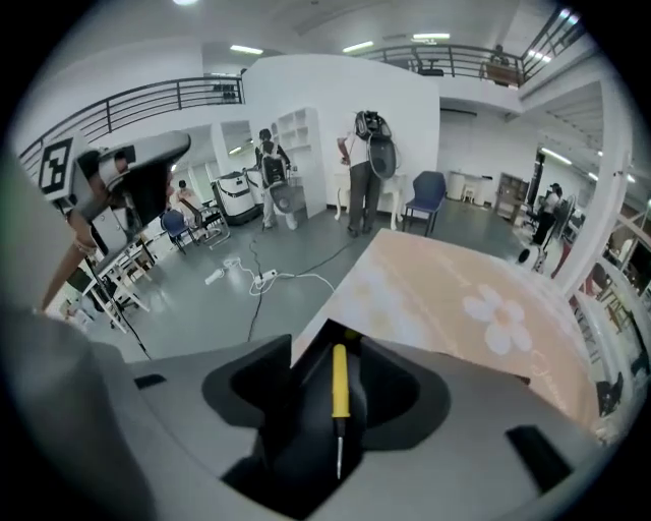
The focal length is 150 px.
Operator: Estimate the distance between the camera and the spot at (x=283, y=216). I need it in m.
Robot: About 3.09 m
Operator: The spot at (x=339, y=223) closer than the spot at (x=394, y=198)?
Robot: No
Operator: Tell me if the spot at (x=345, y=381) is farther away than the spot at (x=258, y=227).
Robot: No
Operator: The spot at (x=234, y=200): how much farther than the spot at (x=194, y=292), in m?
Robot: About 1.26 m
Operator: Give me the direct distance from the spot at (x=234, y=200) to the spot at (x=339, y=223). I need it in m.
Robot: About 2.22 m
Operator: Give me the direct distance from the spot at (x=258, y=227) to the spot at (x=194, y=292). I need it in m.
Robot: About 1.67 m
